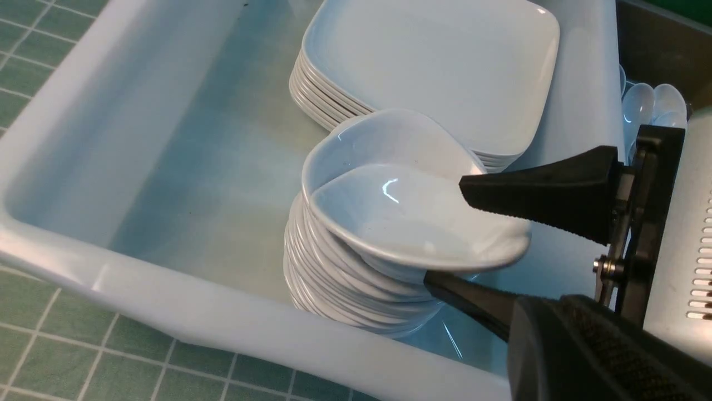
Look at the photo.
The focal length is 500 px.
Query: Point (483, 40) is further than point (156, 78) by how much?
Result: Around 3.3 in
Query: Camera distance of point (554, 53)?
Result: Around 20.2 in
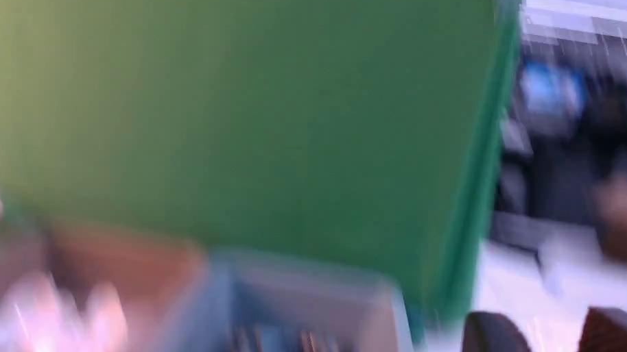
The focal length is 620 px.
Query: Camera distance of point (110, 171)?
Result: Around 26.9 in
